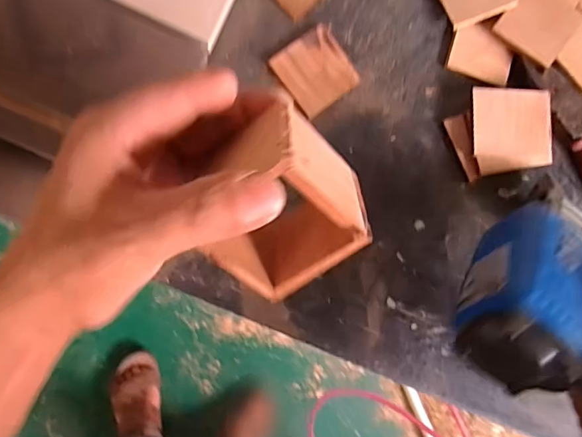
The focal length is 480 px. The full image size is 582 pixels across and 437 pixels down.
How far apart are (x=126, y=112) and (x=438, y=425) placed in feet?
4.010

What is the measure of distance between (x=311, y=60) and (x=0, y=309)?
0.260 meters

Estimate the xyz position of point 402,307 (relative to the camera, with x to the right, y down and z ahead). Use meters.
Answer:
(0.081, 0.065, 0.355)

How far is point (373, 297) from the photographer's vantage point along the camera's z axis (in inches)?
13.80

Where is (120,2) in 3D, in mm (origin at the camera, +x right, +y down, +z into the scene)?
(-115, -144, 313)

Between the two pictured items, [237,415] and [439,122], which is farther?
[237,415]

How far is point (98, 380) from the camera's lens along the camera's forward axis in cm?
107.8

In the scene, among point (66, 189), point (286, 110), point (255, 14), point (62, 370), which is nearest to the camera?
point (66, 189)

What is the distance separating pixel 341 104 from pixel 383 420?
40.72 inches

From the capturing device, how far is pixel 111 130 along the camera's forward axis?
194 millimetres

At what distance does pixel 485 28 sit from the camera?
1.235 feet

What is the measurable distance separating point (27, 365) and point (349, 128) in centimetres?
26.0

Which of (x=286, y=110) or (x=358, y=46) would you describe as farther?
(x=358, y=46)

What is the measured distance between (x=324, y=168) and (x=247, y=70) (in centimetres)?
16.0

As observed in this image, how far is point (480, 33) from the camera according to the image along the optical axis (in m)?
0.376

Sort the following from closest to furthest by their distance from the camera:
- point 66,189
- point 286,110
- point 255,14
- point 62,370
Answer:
point 66,189, point 286,110, point 255,14, point 62,370

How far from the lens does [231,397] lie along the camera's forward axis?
1106 millimetres

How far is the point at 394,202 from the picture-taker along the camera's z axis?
36.1 centimetres

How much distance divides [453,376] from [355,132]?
194mm

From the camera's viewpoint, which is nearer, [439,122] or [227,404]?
[439,122]

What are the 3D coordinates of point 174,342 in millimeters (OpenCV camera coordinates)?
(-280, 297, 1118)

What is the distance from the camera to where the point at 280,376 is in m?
1.148

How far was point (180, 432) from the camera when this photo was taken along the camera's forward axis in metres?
1.087
